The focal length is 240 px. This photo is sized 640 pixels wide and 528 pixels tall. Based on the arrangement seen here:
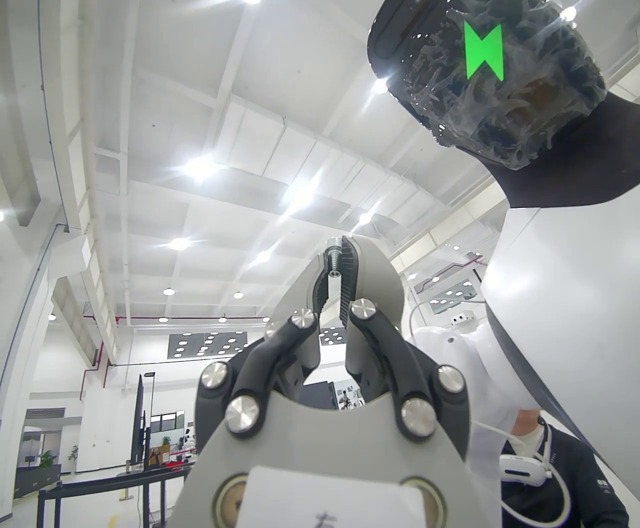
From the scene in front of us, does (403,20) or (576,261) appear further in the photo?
(403,20)

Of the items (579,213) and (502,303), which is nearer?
(579,213)

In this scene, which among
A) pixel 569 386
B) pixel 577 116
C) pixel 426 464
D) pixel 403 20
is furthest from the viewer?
pixel 403 20

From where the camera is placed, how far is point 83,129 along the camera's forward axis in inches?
103.02

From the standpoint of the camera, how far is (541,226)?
20.1 cm

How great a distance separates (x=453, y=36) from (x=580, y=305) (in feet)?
0.783

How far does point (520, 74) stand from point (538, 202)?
0.360 feet

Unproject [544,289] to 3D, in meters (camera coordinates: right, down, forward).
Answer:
(0.167, 0.030, 0.180)

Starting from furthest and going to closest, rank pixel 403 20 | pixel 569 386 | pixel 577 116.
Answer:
pixel 403 20, pixel 577 116, pixel 569 386

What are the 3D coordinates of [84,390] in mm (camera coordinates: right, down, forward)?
(-5269, 3015, 4624)

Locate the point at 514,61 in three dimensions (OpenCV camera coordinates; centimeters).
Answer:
(15.2, -15.5, 18.5)

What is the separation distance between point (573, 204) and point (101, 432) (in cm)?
744.4

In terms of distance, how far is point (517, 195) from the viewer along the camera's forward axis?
24.5 cm

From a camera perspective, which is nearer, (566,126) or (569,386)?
(569,386)

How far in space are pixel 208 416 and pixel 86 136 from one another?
13.739ft

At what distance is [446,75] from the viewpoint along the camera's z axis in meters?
0.217

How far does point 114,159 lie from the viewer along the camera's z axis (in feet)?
9.711

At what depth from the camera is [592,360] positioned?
5.50 inches

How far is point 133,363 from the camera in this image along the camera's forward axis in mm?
5254

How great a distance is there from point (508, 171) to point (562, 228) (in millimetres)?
91

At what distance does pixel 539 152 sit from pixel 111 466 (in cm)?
733.3

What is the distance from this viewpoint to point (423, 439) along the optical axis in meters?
0.053

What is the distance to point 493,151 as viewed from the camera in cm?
22.9
